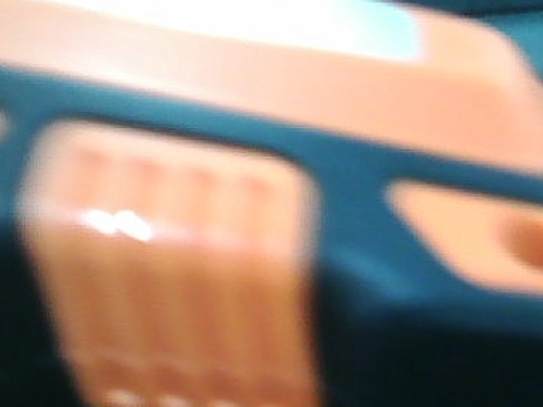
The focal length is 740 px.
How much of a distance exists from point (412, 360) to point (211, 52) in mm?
31

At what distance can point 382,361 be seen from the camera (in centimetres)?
4.7

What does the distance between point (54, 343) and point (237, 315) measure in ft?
0.042

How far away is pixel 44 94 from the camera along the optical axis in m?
0.055

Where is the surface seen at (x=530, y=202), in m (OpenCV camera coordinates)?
(0.019, 0.000, 0.054)

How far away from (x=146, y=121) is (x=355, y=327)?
2.1 cm

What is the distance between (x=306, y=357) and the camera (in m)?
0.051

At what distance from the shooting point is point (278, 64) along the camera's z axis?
62mm

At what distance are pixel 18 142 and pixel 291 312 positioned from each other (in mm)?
22

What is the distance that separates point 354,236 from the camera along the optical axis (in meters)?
0.050

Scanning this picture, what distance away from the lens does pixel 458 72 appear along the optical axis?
0.063 m

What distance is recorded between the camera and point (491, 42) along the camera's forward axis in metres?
0.072

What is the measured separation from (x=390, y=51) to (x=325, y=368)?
3.0cm

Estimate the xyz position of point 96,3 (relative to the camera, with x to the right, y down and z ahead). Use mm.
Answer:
(-15, -17, 65)

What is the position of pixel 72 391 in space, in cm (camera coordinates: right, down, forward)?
(-1.4, 1.4, 5.4)

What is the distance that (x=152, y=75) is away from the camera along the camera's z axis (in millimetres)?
58

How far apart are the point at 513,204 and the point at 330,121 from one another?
0.015 metres

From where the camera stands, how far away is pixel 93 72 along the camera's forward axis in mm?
57
